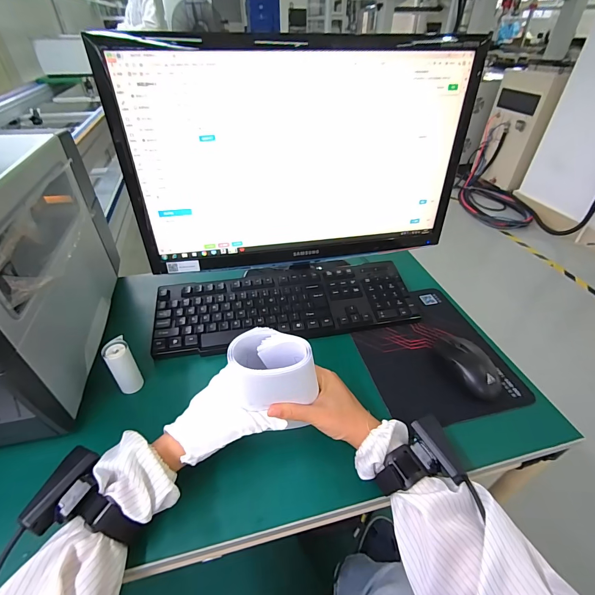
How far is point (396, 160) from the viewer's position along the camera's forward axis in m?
0.545

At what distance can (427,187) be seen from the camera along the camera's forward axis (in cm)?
58.0

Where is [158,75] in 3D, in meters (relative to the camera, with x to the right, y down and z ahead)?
(-0.170, -0.271, 0.399)

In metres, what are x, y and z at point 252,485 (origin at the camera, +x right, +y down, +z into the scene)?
(-0.053, 0.222, 0.385)

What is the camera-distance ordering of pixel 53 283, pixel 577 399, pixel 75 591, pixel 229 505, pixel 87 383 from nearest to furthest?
pixel 75 591 → pixel 229 505 → pixel 53 283 → pixel 87 383 → pixel 577 399

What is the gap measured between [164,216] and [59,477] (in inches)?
13.97

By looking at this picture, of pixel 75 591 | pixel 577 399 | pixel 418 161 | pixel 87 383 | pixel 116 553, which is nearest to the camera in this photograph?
pixel 75 591

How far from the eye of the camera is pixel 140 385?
493 mm

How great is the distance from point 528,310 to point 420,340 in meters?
2.287

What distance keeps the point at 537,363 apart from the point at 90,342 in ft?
8.598

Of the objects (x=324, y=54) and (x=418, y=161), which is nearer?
(x=324, y=54)

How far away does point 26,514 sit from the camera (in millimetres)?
297

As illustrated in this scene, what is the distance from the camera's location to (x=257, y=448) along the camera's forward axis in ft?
1.354

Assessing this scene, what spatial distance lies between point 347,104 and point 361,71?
0.043 metres

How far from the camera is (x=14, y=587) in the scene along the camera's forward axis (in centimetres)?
27.2

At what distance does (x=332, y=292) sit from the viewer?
60.1 centimetres

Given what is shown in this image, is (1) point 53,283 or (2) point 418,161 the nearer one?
(1) point 53,283

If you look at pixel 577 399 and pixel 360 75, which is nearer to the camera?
pixel 360 75

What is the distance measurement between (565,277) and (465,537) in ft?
8.024

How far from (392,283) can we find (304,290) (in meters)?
0.169

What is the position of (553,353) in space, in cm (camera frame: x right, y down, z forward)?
(166.0, 36.7, 212.0)

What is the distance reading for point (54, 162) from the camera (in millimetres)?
471

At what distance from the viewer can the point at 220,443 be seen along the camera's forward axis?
0.354 metres
